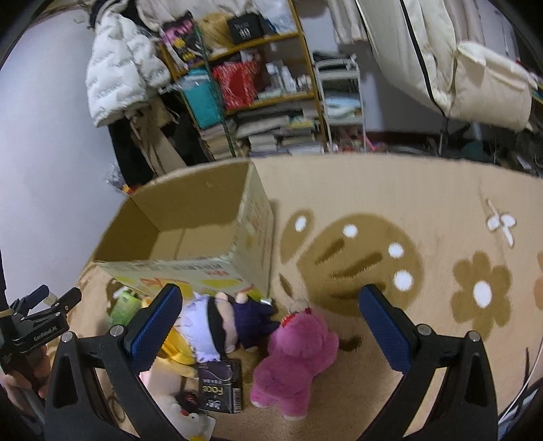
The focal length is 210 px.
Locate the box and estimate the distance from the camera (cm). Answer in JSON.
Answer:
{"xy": [190, 233], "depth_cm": 36.4}

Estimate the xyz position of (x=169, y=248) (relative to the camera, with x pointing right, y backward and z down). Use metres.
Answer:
(-0.186, -0.355, 0.044)

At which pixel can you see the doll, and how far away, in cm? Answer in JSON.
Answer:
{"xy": [221, 322], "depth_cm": 20.3}

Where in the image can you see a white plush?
(190, 417)

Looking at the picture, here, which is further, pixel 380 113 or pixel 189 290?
pixel 380 113

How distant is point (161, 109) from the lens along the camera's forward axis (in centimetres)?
95.3

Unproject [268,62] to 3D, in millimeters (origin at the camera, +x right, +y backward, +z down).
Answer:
(-10, -894, -894)

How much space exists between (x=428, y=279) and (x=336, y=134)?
1034 millimetres

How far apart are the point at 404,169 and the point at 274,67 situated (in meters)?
0.870

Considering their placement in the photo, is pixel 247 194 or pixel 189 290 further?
pixel 189 290

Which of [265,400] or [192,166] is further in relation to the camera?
[192,166]

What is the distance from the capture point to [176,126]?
1.084 m

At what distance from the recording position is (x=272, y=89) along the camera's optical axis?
0.926 m

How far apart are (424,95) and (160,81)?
1.126 meters

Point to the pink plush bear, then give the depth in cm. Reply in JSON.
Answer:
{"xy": [299, 356], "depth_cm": 16.3}

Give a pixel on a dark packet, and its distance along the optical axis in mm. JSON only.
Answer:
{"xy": [221, 387], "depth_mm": 170}

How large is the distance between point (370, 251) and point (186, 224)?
307 millimetres

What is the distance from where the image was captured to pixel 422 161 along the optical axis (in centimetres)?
34.4

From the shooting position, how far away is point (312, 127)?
3.216 feet

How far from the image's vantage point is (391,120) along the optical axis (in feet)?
3.355

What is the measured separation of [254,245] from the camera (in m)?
0.225

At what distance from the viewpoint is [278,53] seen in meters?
0.891
